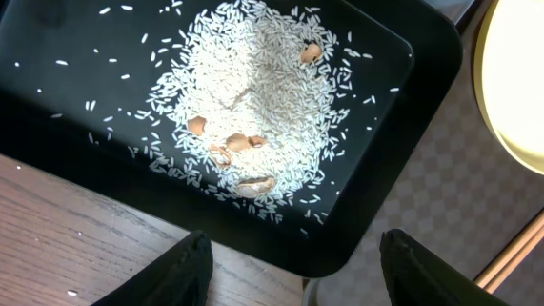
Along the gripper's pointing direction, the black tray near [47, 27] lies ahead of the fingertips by 0.128 m.
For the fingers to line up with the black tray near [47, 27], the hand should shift 0.152 m to the left.
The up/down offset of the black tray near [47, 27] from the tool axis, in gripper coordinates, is 0.050 m up.
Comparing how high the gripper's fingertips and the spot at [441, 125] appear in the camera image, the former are lower.
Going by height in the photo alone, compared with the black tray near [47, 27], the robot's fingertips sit lower.
